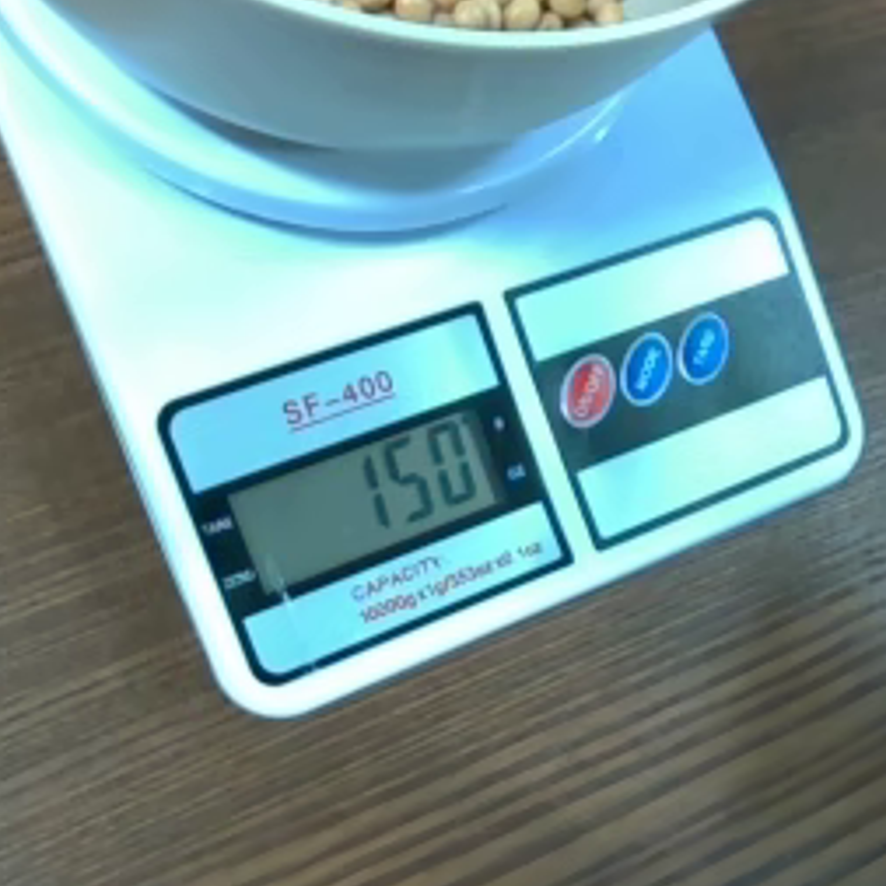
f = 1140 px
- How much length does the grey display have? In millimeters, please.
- 50 mm.
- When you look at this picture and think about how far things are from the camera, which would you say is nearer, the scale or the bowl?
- The bowl.
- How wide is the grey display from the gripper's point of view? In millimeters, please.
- 19 mm.
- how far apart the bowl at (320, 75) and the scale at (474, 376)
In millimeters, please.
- 80 mm.
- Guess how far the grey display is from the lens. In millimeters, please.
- 218 mm.
